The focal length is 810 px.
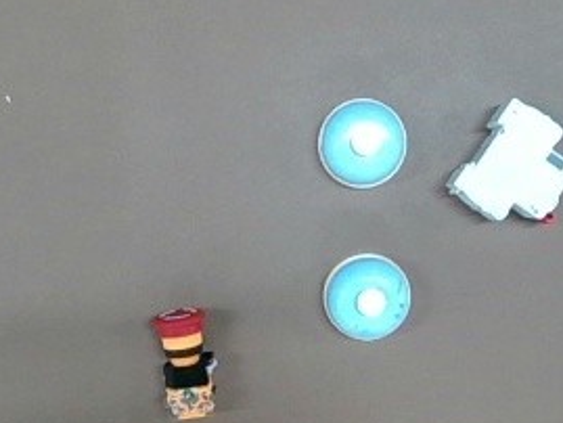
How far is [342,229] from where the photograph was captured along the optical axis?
1.986 ft

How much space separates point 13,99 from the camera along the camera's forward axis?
0.605 m

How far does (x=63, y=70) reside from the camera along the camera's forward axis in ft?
1.985

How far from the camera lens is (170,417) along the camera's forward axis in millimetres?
607

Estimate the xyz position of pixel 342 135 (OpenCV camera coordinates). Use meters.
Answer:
(0.044, -0.054, 0.590)

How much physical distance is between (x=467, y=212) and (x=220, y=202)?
0.184 m

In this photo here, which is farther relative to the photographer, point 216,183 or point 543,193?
point 216,183

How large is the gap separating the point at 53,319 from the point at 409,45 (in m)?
0.333

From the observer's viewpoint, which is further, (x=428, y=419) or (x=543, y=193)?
(x=428, y=419)

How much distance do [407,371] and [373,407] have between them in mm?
37

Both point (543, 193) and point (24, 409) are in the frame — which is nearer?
point (543, 193)

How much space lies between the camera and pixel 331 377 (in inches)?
23.86

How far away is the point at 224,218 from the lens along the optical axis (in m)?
0.606

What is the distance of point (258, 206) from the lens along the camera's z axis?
0.606m

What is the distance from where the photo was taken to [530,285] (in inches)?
23.76

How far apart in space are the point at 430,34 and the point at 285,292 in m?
0.216

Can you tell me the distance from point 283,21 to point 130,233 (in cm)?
19.1

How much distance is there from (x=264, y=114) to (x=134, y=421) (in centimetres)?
25.2

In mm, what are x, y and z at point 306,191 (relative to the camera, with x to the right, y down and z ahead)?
(19, -14, 605)

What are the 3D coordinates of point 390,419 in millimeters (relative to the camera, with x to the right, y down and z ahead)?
(83, 159, 606)

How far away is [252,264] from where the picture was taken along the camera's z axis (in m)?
0.606
